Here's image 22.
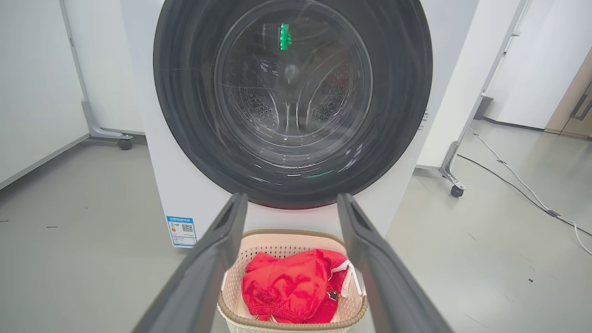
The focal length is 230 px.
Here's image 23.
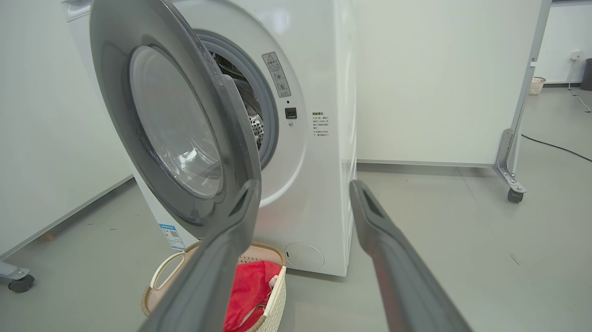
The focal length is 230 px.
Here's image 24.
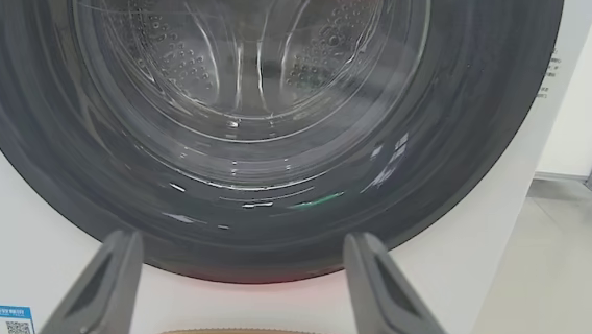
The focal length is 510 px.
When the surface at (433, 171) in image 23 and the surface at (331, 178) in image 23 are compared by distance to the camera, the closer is the surface at (331, 178) in image 23.
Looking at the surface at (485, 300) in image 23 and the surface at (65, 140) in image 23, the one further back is the surface at (65, 140) in image 23.
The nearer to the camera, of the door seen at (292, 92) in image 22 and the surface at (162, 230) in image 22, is the door seen at (292, 92) in image 22.
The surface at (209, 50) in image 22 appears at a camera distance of thirty-eight centimetres.
